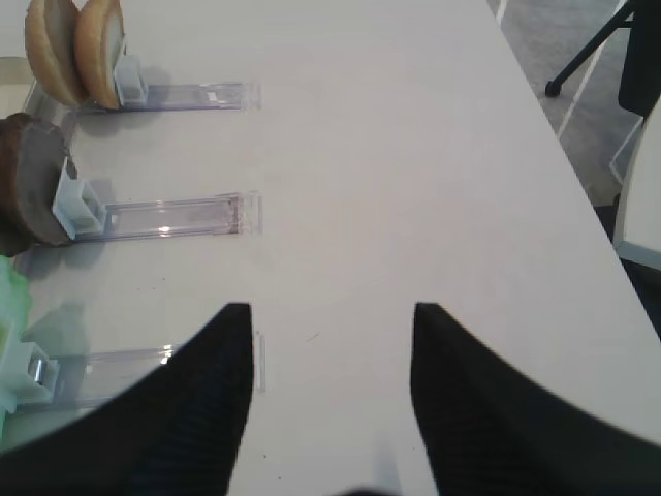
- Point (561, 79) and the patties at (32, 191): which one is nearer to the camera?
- The patties at (32, 191)
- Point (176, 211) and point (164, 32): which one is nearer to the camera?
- Point (176, 211)
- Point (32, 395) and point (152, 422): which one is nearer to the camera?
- Point (152, 422)
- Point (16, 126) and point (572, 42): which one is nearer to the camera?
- Point (16, 126)
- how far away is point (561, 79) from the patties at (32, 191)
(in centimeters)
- 169.4cm
